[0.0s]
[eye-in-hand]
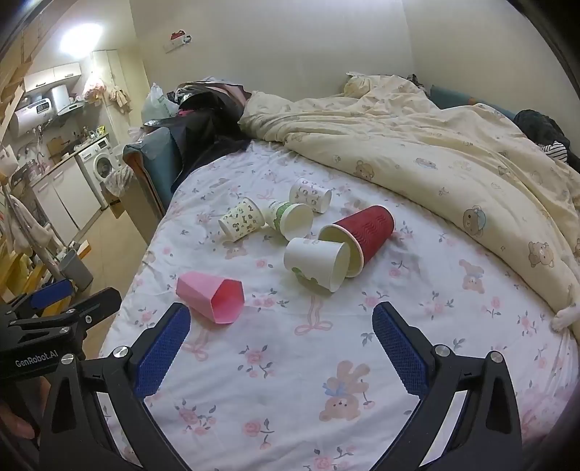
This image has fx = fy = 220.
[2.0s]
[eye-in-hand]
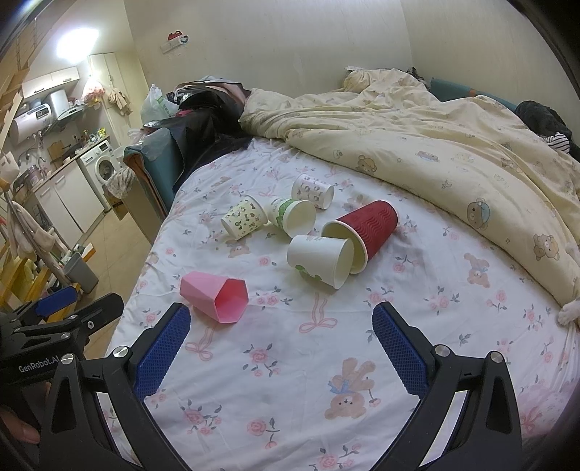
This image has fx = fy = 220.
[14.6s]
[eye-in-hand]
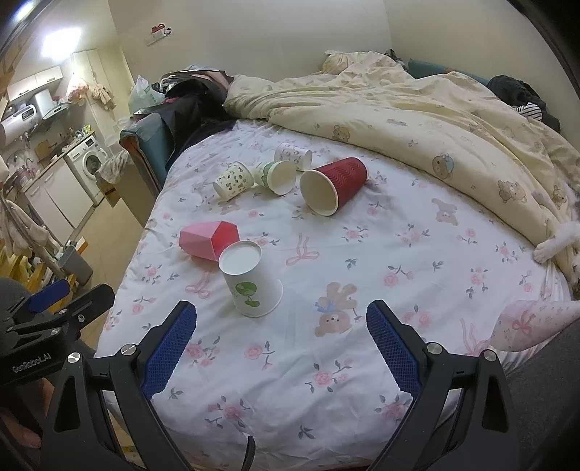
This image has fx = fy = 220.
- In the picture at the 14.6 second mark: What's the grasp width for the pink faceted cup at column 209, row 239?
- approximately 2.4 inches
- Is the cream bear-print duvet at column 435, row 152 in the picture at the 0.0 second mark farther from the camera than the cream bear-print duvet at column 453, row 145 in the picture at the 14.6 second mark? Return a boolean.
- true
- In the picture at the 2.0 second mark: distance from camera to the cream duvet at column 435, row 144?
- approximately 17.1 inches
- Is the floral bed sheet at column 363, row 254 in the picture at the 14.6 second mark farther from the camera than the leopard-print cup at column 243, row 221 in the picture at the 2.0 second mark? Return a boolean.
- false
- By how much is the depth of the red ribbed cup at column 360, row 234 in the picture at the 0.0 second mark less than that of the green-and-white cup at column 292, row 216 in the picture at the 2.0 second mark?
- 3.0 inches
